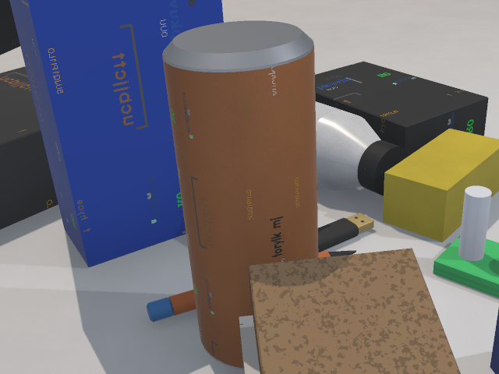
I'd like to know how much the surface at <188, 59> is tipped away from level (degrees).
45

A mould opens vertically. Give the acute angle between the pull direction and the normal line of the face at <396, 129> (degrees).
90

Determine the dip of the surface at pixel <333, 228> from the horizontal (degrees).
0

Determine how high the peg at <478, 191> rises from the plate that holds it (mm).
35

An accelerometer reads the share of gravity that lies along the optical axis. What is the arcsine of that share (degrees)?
27

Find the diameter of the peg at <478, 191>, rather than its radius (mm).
12

